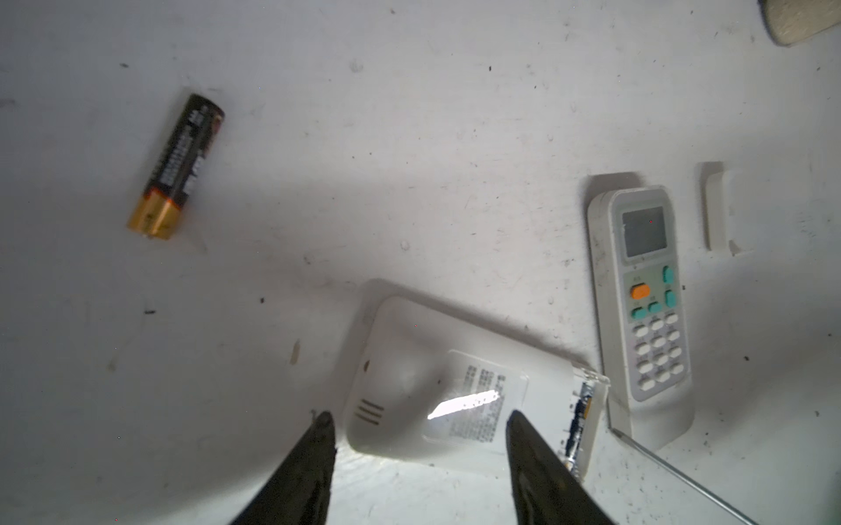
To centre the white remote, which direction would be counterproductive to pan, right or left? left
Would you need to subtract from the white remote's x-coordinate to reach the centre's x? yes
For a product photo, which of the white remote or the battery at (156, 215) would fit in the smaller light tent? the battery
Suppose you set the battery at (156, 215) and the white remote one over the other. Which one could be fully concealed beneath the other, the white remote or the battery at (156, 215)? the battery
